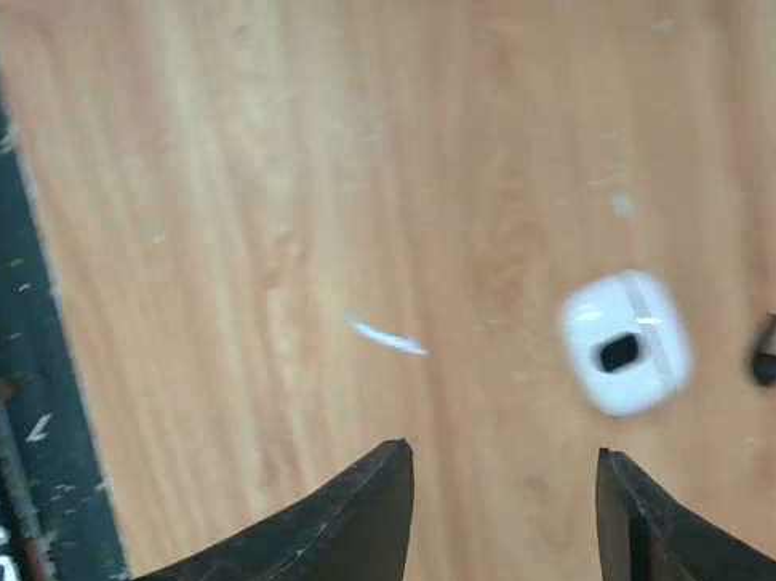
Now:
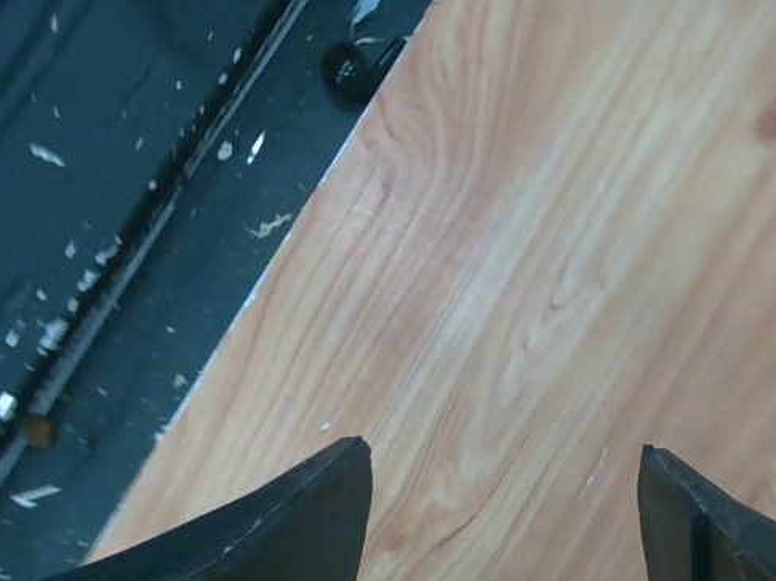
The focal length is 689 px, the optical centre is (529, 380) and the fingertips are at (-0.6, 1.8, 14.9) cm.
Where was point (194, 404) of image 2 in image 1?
[71, 305]
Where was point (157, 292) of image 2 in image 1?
out of view
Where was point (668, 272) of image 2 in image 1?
out of view
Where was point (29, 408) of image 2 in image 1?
out of view
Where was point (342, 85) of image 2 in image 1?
out of view
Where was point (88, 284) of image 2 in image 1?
out of view
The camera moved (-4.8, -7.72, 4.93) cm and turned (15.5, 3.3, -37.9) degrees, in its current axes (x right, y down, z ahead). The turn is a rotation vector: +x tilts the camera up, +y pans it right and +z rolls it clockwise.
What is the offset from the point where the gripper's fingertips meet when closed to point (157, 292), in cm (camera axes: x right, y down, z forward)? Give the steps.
Same point in image 1: out of view, so can't triangulate
Estimated depth ≈ 21.4 cm
Right of the camera = (x − centre x) × depth ÷ focal length = (157 − 529) × 21.4 ÷ 689 = -11.6 cm
Down from the camera = (y − centre y) × depth ÷ focal length = (292 − 380) × 21.4 ÷ 689 = -2.7 cm
From the fingertips = (right, down, depth) − fingertips = (-11.6, -2.7, 21.4) − (-0.6, 1.8, 14.9) = (-11.0, -4.5, 6.5) cm
Is that point where the fingertips would close? no
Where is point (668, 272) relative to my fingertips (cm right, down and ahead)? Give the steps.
Same point in image 1: out of view, so can't triangulate
Estimated depth ≈ 22.6 cm
Right of the camera = (x − centre x) × depth ÷ focal length = (668 − 529) × 22.6 ÷ 689 = 4.6 cm
Down from the camera = (y − centre y) × depth ÷ focal length = (272 − 380) × 22.6 ÷ 689 = -3.5 cm
From the fingertips = (right, down, depth) − fingertips = (4.6, -3.5, 22.6) − (-0.6, 1.8, 14.9) = (5.2, -5.3, 7.7) cm
Is that point where the fingertips would close? no
